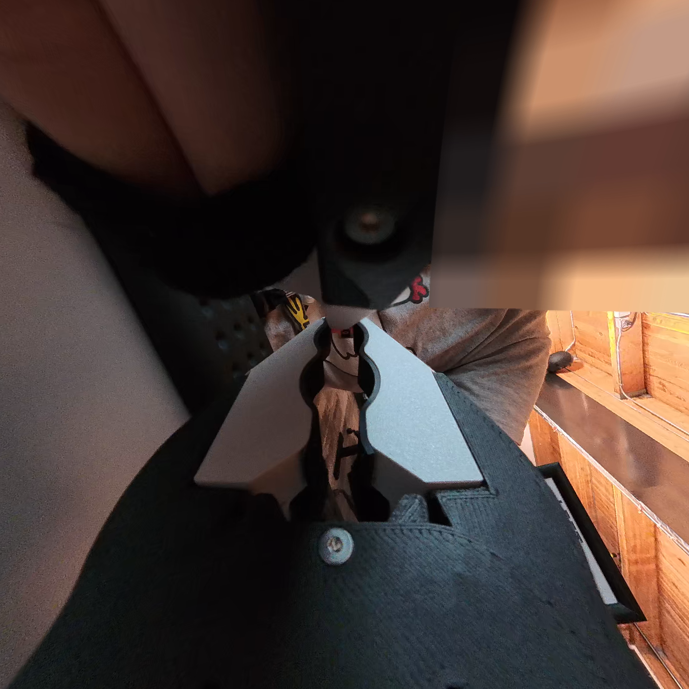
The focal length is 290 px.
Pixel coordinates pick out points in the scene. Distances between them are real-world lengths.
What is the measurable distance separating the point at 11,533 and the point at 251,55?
132mm

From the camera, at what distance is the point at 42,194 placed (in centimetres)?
11.9

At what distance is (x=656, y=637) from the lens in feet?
14.90

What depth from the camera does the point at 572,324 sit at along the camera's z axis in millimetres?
4467

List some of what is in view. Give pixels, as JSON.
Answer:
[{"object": "wood-panelled wall", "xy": [601, 482]}]

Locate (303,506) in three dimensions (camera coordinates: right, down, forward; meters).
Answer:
(-0.030, 0.119, 0.213)

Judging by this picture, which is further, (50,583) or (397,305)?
(397,305)

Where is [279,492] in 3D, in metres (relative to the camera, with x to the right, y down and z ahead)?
(-0.016, 0.035, 0.069)

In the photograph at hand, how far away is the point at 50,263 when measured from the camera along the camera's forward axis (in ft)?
0.38

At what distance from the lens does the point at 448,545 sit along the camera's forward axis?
0.05m

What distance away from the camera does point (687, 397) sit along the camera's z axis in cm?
294.4

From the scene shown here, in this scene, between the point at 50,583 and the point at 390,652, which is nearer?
the point at 390,652

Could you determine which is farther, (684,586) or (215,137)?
(684,586)

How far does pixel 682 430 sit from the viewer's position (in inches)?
111.96

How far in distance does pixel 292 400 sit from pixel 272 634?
5.1cm

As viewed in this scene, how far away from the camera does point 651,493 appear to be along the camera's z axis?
2497 mm

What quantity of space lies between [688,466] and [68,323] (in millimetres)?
4112

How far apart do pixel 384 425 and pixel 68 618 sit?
0.07 m
